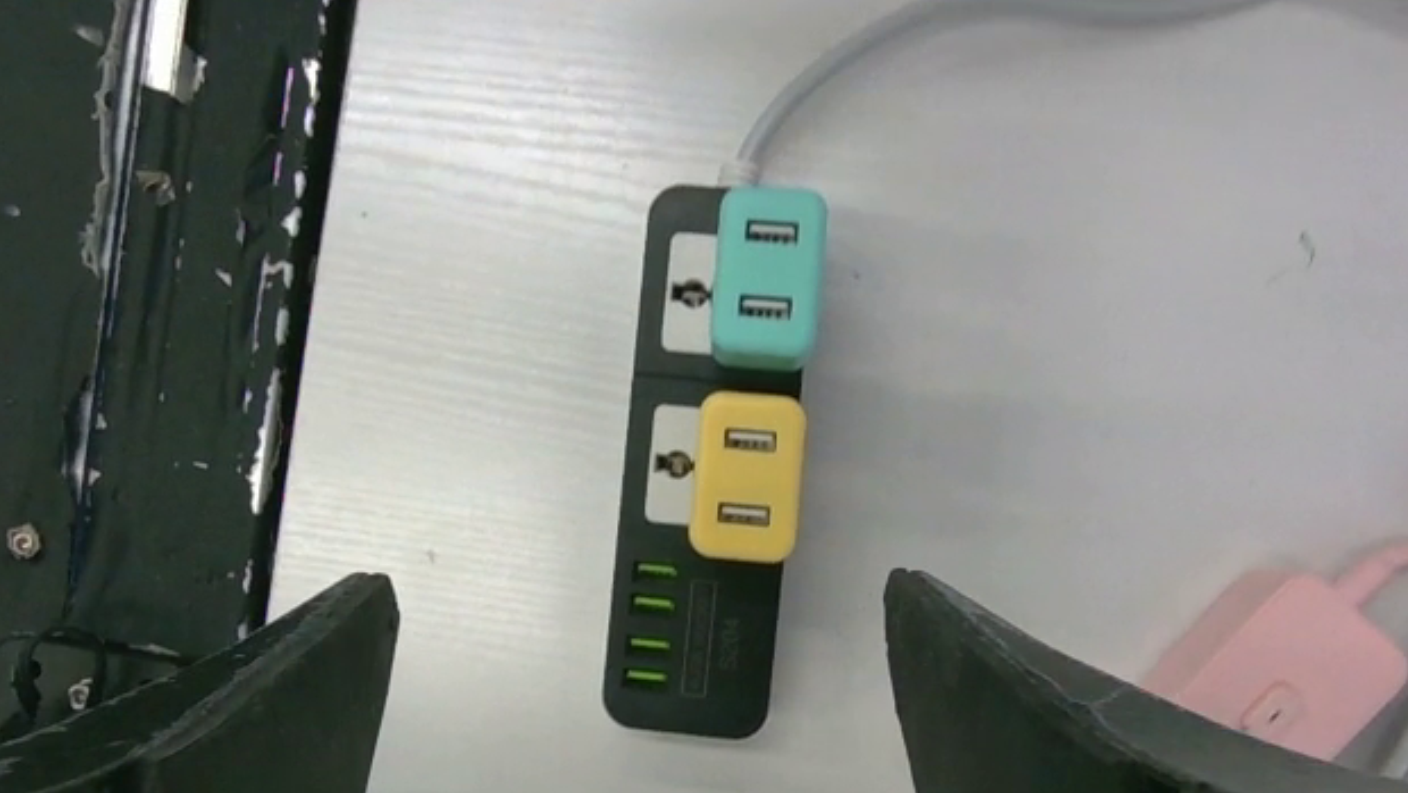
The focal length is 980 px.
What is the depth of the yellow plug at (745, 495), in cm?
23.6
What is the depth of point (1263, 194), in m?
0.298
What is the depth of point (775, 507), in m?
0.236
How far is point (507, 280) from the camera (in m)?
0.316
